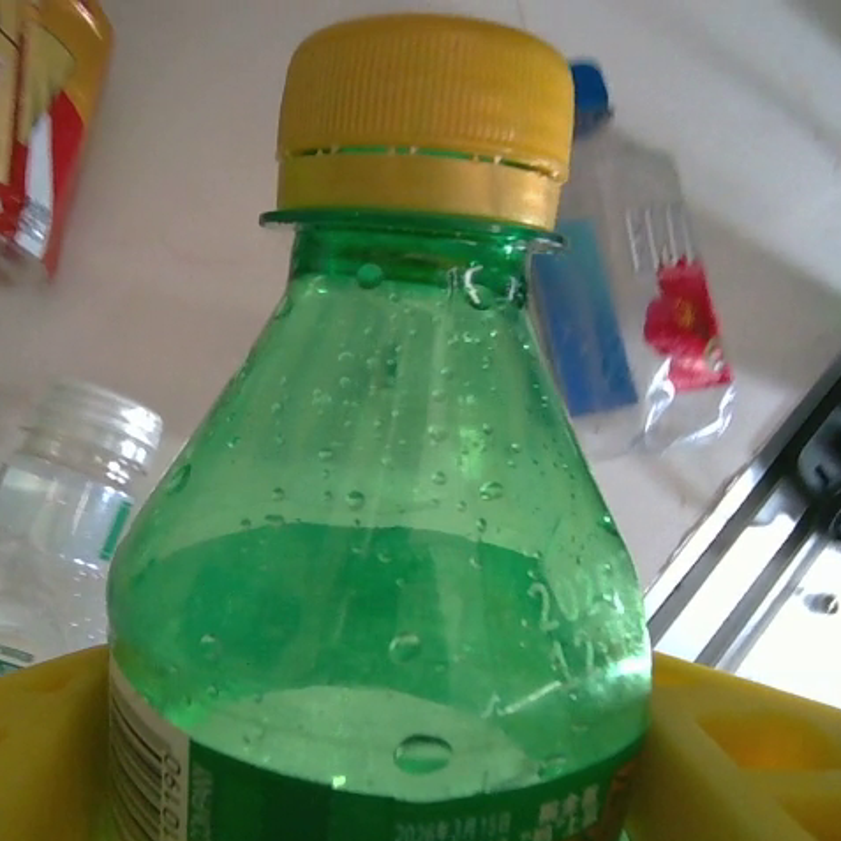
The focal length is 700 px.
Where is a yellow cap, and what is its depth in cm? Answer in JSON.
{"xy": [415, 113], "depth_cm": 6.1}
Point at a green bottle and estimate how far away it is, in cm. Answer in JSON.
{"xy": [379, 639], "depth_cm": 5.6}
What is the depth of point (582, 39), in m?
0.337
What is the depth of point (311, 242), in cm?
6.8
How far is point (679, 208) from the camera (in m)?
0.273
